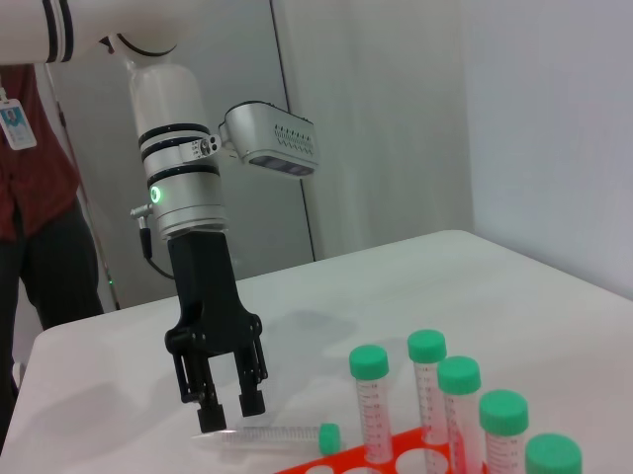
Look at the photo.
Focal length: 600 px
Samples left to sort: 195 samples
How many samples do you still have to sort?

195 samples

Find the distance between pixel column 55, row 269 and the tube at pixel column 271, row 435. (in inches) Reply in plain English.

About 38.4 in apart.

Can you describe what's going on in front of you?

A white robot arm with a black gripper reaches down over a white table, where a clear tube lies on its side. Nearby, more tubes with green caps stand in a red rack. Part of a person wearing a badge is visible at the left edge.

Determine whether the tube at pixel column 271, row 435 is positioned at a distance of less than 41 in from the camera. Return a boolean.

True

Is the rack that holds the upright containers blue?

No, it's red.

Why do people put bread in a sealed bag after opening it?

A sealed bag keeps the bread from drying out and going stale quickly.

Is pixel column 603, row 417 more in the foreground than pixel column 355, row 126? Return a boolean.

True

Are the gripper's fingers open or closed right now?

The gripper is open, with a gap between its fingers.

